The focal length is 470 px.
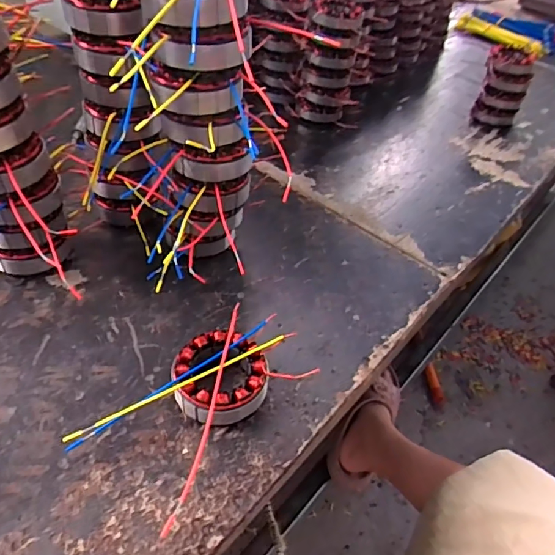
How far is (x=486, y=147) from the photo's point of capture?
0.863 meters

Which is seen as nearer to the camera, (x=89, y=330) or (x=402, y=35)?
(x=89, y=330)

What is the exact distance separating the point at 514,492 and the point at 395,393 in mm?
326

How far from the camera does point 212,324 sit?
51.6 cm

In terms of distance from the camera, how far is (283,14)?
2.596 feet

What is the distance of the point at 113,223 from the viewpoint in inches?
24.07

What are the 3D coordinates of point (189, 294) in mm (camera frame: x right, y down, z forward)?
(-100, 20, 540)

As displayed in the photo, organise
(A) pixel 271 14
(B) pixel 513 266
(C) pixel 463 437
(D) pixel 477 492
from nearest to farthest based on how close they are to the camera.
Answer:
(D) pixel 477 492 < (A) pixel 271 14 < (C) pixel 463 437 < (B) pixel 513 266

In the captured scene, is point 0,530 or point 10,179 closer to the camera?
point 0,530

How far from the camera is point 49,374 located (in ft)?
1.480

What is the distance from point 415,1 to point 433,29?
16.1cm

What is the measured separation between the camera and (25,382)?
0.442 metres

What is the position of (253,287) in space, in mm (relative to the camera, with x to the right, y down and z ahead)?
(-28, 12, 560)

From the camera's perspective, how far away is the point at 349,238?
636 mm

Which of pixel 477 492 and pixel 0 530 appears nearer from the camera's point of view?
pixel 0 530

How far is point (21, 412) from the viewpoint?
42.1cm

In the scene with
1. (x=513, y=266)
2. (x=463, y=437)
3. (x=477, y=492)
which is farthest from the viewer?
(x=513, y=266)

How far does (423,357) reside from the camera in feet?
3.259

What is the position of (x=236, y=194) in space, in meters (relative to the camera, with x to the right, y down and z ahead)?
(-0.045, -0.092, 0.519)

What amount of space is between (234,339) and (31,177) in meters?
0.252

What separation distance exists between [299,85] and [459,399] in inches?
30.43

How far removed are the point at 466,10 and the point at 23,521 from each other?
152.1 centimetres

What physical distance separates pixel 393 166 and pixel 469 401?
0.615 metres
